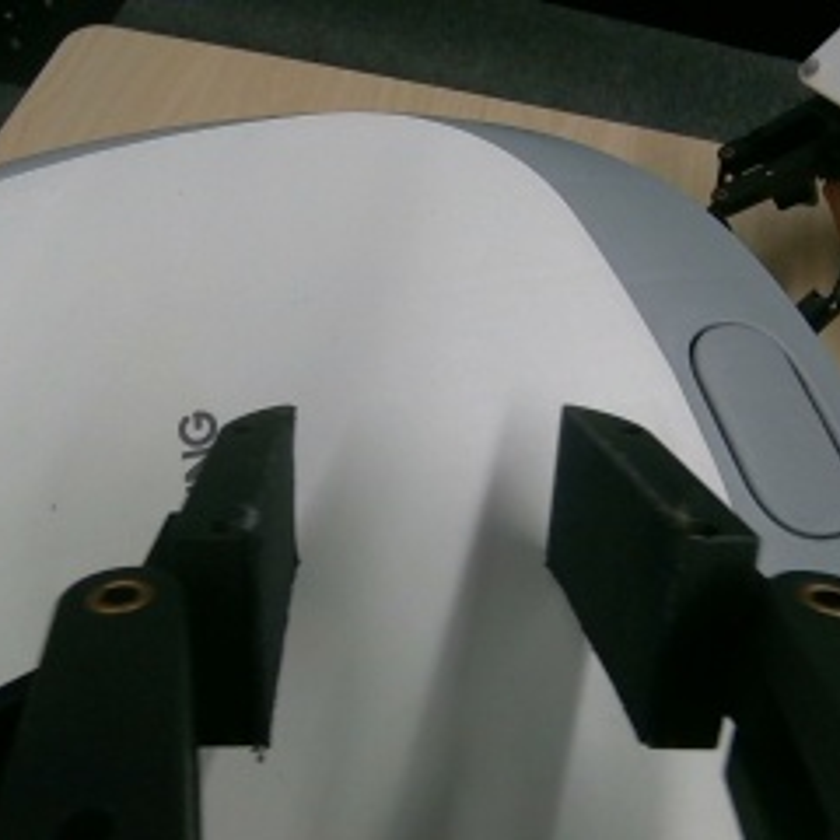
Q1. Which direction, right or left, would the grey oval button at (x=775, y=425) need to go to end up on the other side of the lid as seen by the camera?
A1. left

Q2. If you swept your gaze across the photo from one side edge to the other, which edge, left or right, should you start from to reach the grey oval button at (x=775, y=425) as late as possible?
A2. left

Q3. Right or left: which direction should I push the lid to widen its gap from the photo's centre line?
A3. left

